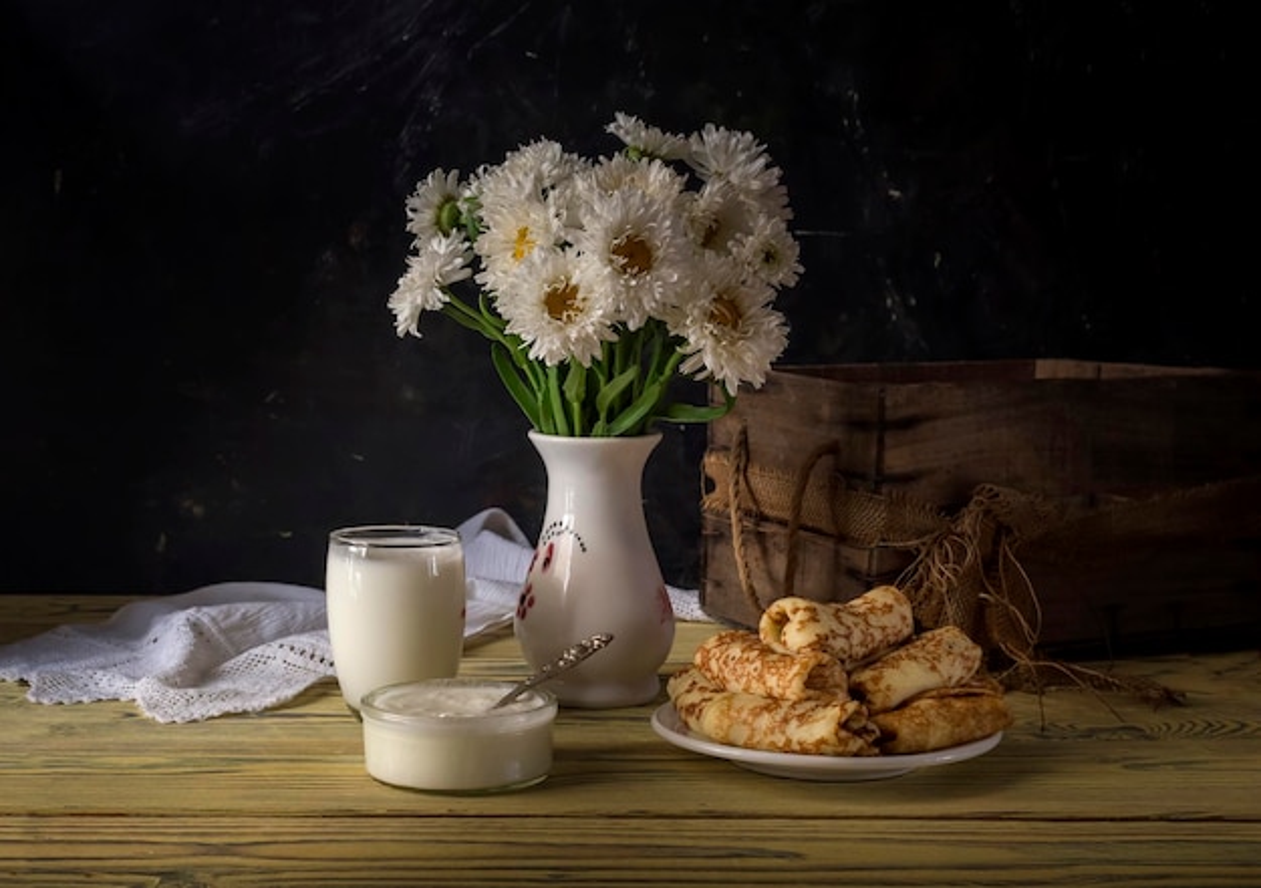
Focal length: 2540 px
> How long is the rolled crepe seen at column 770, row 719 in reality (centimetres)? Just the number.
11.9
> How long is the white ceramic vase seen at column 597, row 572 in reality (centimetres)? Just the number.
17.5
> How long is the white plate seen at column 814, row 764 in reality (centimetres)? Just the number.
19.5
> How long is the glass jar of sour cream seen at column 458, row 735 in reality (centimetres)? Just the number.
10.7
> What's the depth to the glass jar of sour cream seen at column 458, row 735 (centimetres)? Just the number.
144.1
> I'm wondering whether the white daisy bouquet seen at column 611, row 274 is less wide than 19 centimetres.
No.
